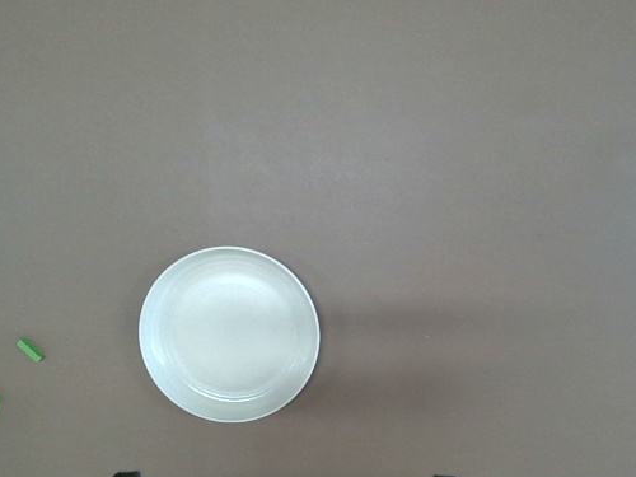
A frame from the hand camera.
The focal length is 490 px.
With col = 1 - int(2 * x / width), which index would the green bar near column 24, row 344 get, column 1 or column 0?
Column 1.
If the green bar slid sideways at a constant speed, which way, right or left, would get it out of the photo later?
Right.
